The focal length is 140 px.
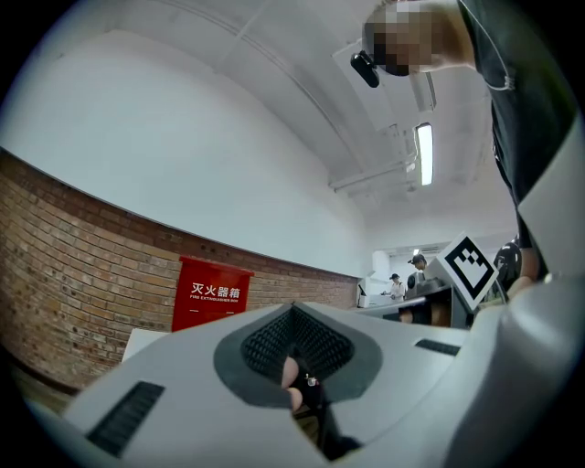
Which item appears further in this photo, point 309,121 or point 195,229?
point 309,121

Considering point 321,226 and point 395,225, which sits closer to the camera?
point 321,226

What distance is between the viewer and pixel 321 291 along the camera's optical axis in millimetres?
1901

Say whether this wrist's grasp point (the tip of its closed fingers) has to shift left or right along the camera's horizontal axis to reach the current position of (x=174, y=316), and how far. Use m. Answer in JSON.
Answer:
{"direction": "left", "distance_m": 0.485}

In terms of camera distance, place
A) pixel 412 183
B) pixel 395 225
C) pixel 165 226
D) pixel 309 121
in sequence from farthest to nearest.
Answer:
pixel 395 225
pixel 412 183
pixel 309 121
pixel 165 226

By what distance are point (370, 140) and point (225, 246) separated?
2.49 meters

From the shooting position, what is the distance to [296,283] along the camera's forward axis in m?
1.54

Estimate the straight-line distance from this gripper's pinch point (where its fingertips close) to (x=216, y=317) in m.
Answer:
0.64

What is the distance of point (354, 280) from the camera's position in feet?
9.59

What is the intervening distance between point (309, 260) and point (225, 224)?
3.298 ft

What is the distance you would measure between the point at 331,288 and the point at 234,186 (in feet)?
6.58

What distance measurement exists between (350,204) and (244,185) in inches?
98.82

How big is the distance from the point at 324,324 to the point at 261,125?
1755mm

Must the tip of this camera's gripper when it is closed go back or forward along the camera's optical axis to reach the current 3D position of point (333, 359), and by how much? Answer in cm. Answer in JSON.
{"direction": "back", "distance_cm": 4.8}

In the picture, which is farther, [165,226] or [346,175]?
[346,175]

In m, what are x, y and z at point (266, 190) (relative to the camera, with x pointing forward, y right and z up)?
(1.225, -0.237, 0.399)

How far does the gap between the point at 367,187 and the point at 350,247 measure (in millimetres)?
1322

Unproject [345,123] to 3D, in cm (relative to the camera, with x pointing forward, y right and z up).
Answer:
(159.8, 77.1, 158.3)

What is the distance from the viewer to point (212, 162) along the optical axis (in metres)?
0.87

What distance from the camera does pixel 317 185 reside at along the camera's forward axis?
6.349 feet

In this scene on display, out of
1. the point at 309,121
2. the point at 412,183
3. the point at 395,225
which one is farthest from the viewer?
the point at 395,225

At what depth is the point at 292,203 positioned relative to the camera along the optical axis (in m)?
1.48

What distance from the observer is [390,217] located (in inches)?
123.50

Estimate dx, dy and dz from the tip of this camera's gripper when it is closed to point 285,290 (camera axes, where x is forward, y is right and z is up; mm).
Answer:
(1302, -79, -552)

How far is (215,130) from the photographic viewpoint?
0.89m

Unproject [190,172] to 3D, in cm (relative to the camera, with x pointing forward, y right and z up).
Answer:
(75.6, -68.0, 41.3)

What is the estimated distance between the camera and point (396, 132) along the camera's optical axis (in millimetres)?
1523
